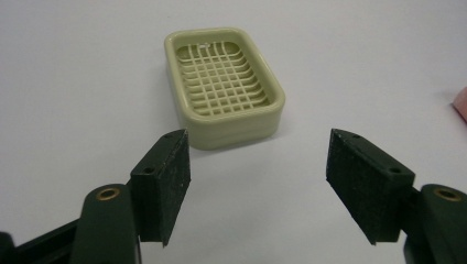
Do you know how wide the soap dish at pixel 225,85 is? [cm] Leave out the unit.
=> 8.5
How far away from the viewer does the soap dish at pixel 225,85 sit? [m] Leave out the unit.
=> 0.219
